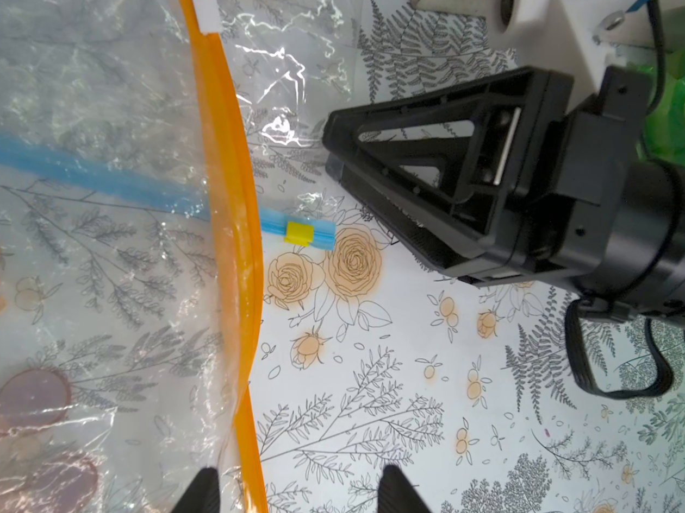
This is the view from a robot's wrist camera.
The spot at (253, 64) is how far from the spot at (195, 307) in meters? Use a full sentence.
The actual distance between the spot at (195, 307) and the spot at (253, 64) is close to 0.123 metres.
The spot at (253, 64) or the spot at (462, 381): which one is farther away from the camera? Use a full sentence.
Looking at the spot at (253, 64) and the spot at (462, 381), the one further back is the spot at (462, 381).
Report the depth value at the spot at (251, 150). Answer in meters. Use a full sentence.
The z-distance from the camera to the spot at (251, 150) is 0.192 metres.
